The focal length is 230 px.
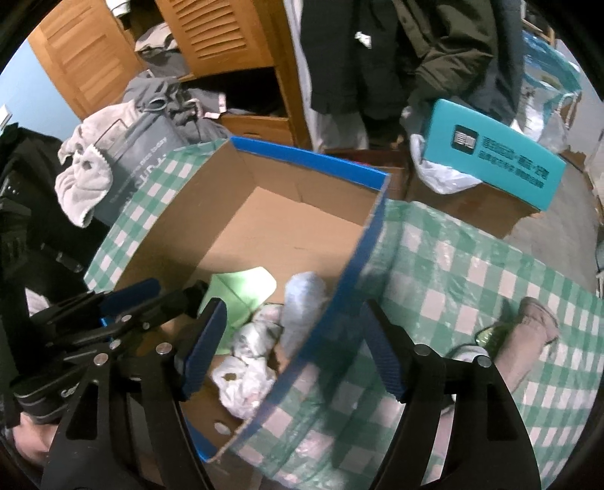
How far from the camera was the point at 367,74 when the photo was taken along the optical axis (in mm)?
391

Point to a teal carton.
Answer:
(490, 158)

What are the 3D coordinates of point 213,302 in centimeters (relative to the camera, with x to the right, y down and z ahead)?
(-3.9, 2.9, 10.9)

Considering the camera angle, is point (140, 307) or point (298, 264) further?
point (298, 264)

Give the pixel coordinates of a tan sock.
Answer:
(529, 339)

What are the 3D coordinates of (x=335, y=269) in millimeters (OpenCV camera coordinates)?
(54, 32, 288)

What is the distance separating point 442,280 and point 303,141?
723 millimetres

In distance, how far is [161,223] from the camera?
10.37 inches

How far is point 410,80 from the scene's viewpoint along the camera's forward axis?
15.52 inches

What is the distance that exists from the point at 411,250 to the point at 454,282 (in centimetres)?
7.6

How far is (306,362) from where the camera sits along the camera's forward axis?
218mm

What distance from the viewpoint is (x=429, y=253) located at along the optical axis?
0.26 m

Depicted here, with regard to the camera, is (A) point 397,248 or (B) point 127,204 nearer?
(A) point 397,248

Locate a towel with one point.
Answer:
(87, 181)

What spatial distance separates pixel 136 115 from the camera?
1.718ft

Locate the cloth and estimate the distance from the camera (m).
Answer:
[241,286], 0.300 m

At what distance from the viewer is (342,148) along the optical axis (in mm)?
737

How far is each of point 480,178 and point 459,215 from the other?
0.16 metres

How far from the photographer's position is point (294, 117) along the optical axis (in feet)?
2.34

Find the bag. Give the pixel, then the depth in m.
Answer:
(302,297), 0.237 m

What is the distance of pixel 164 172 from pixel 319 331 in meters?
0.51

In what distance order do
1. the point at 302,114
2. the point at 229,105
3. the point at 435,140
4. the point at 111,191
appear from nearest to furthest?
the point at 435,140 → the point at 111,191 → the point at 302,114 → the point at 229,105

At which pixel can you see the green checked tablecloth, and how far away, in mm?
[471,271], 243 mm
